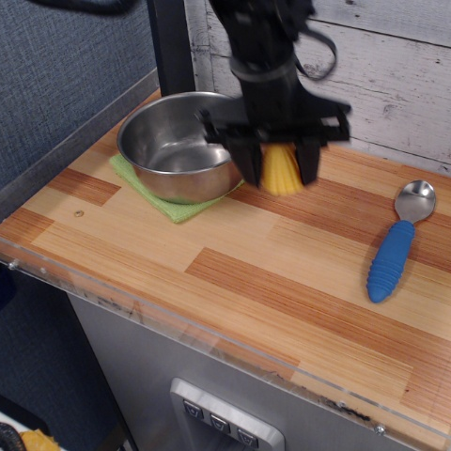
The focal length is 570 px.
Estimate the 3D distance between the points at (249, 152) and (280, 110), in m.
0.044
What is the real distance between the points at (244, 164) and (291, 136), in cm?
4.0
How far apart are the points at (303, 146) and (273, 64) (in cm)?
6.9
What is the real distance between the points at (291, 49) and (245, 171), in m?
0.101
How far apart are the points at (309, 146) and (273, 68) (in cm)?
6.7
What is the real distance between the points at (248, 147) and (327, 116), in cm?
5.9
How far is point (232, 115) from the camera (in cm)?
37.7
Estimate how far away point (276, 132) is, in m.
0.388
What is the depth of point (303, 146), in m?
0.380
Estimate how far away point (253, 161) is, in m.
0.405
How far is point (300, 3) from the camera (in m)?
0.316
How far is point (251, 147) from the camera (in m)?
0.398
